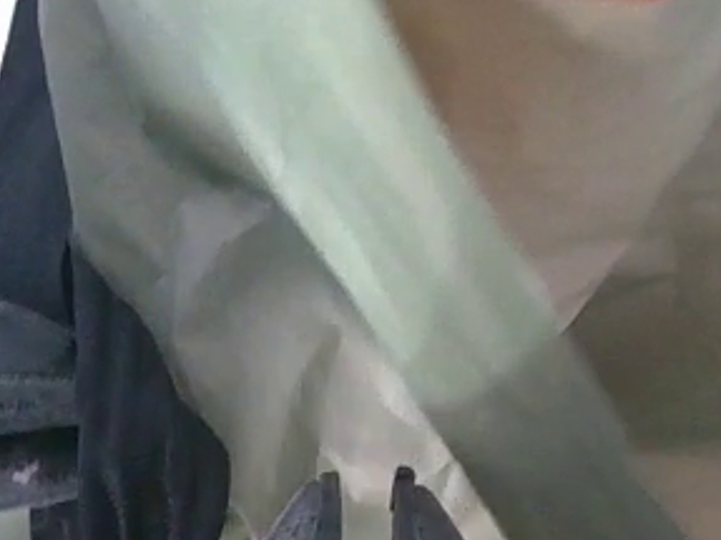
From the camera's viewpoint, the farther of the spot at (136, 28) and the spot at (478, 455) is the spot at (136, 28).
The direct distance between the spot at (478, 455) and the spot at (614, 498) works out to 0.017m.
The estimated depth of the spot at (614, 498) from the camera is 0.113m.
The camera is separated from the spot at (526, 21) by 0.146m.
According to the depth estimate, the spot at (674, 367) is 0.159m from the camera.
